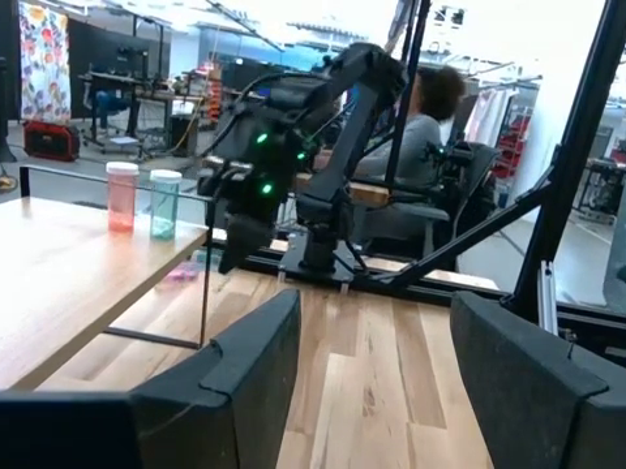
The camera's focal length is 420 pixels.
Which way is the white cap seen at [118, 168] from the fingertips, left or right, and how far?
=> left: 21.9 cm
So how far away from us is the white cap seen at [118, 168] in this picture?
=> 38.3 cm
